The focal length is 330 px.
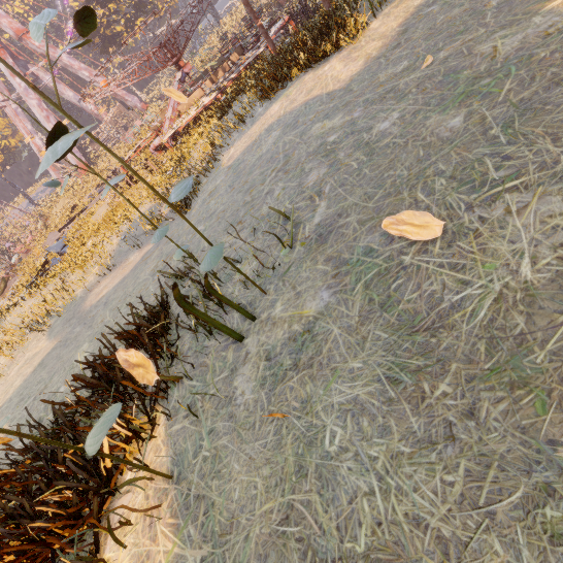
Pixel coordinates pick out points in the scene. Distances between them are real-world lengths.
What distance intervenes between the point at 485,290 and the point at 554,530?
1.02m

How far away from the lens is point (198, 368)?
9.61ft

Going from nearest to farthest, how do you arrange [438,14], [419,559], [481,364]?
[419,559] → [481,364] → [438,14]

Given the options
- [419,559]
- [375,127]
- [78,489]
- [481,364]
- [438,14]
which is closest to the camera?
[419,559]

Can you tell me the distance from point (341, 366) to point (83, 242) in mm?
15306

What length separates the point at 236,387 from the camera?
249 centimetres

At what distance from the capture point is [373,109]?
13.0 ft

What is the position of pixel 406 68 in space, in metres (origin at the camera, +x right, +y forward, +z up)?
(1.63, 4.12, 2.76)

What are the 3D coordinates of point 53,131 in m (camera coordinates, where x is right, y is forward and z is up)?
(-1.47, 2.13, 0.97)

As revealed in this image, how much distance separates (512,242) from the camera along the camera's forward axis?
1.81m

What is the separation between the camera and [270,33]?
1447 cm

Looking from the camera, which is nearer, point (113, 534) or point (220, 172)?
point (113, 534)

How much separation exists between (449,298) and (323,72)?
6094 millimetres

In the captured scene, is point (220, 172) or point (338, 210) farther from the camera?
point (220, 172)

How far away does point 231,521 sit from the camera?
6.20 feet

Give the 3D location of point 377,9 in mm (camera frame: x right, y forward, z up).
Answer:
(1983, 6475, 5572)

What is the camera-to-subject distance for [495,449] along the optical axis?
1.35 metres

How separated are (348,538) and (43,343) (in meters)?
7.89

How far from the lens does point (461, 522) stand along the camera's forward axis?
51.0 inches

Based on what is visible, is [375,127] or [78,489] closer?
[78,489]

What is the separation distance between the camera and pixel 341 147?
3.84m

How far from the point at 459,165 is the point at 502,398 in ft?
5.72

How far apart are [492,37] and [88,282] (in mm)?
9575
